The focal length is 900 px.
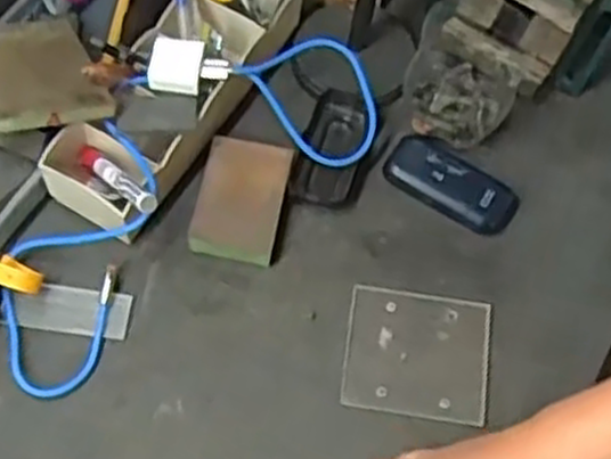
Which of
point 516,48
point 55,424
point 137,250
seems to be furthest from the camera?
point 516,48

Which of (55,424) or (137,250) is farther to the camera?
(137,250)

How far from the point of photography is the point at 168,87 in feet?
2.420

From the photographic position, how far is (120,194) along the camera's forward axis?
68.7cm

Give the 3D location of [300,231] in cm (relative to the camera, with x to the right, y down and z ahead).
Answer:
(-0.4, 0.2, 75.4)

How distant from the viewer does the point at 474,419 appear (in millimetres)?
702

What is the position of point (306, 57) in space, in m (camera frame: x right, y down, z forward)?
(0.000, -0.151, 0.801)

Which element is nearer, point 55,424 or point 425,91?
point 55,424

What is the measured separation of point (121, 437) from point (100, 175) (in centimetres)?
20.9

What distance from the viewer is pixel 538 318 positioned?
745 mm

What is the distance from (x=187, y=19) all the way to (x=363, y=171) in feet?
0.652

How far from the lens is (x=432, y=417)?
2.295 ft

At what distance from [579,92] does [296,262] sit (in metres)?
0.313

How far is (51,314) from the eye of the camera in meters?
0.703

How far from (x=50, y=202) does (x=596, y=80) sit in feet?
1.641

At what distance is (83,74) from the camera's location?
696 mm

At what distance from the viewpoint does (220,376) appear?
69.8 centimetres

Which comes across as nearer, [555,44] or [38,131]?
[38,131]

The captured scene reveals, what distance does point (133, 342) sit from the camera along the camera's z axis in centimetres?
70.6

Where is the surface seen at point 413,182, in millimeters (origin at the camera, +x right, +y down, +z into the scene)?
(91, -39, 771)

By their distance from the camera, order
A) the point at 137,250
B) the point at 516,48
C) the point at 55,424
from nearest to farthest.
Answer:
the point at 55,424, the point at 137,250, the point at 516,48

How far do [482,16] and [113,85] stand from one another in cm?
33.3

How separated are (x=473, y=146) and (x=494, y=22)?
110 mm
